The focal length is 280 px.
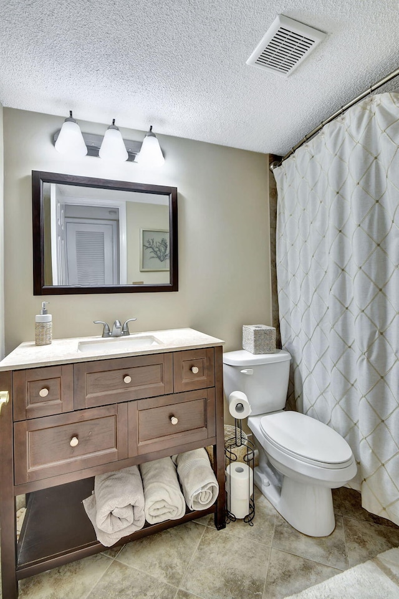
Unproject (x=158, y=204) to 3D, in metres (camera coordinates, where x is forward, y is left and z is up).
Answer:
(1.87, 0.27, 0.62)

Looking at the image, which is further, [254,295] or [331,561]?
[254,295]

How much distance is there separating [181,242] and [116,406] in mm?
1128

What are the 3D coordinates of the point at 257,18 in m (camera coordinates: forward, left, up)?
(1.08, -0.22, 1.07)

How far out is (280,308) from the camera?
2164 millimetres

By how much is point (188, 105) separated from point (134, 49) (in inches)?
17.1

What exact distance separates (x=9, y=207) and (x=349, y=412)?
219 cm

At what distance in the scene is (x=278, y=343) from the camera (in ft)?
7.27

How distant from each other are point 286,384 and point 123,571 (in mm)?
1293

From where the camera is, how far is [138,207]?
71.7 inches

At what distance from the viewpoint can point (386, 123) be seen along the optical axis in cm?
133

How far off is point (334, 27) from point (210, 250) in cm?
125

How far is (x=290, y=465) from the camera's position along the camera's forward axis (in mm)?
1372

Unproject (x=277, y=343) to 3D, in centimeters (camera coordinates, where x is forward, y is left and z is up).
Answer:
(221, -60, -34)

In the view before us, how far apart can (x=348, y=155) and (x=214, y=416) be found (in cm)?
155

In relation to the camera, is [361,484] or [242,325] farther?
[242,325]

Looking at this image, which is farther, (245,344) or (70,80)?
(245,344)

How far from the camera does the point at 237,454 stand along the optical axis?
78.7 inches

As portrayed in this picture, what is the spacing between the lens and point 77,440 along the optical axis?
1.20m

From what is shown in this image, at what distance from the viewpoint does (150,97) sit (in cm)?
152

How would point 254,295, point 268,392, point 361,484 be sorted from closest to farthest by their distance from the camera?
point 361,484 < point 268,392 < point 254,295

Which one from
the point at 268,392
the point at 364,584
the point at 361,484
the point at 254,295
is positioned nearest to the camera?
the point at 364,584

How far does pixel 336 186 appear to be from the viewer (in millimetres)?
1600
